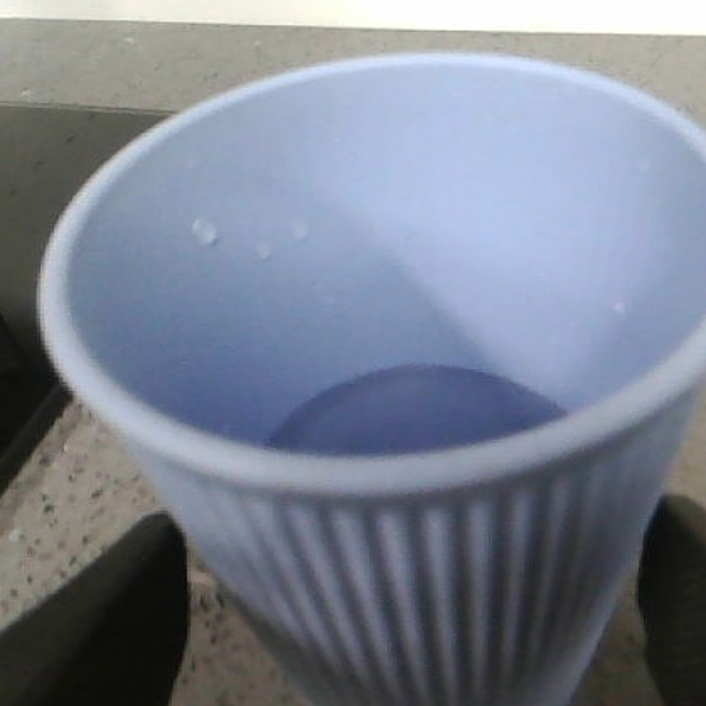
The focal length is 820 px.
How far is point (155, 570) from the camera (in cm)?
10.2
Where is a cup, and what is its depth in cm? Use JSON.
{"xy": [462, 229], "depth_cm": 12.8}
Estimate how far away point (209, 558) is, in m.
0.089
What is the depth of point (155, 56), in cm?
39.6
